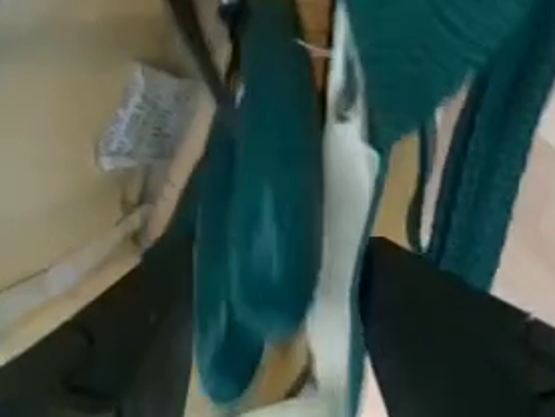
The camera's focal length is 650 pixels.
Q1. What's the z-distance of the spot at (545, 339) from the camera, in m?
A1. Roughly 0.074 metres.

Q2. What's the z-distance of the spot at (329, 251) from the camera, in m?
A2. Roughly 0.116 metres.

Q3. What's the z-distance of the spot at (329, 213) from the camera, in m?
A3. Roughly 0.115 metres.

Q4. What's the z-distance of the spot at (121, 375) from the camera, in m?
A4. Roughly 0.062 metres.

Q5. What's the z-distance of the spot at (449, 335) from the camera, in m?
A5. Roughly 0.078 metres.

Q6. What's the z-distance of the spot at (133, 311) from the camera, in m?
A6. Roughly 0.077 metres.

